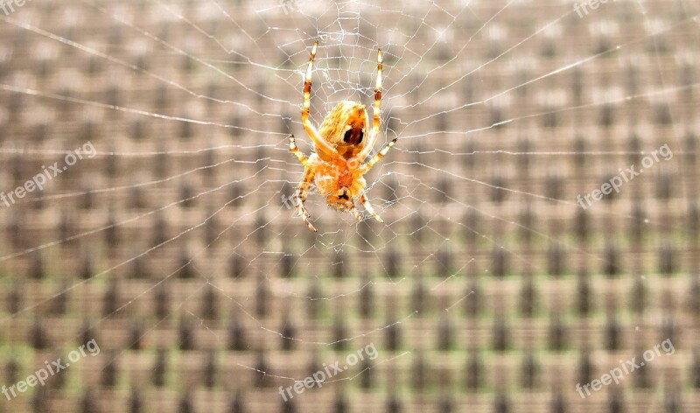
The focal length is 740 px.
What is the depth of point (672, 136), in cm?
13.7
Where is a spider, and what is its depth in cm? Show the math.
Location: (339, 151)
Opposite edges: (316, 230), (377, 50)
Size in pixels = √((377 − 316)² + (230 − 50)²) = 190 px
Physical size ≈ 2.7 cm
Distance = focal length × physical size / size in pixels = 740 × 2.7 / 190 = 10.5 cm
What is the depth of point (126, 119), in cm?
14.5
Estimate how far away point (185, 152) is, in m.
0.142
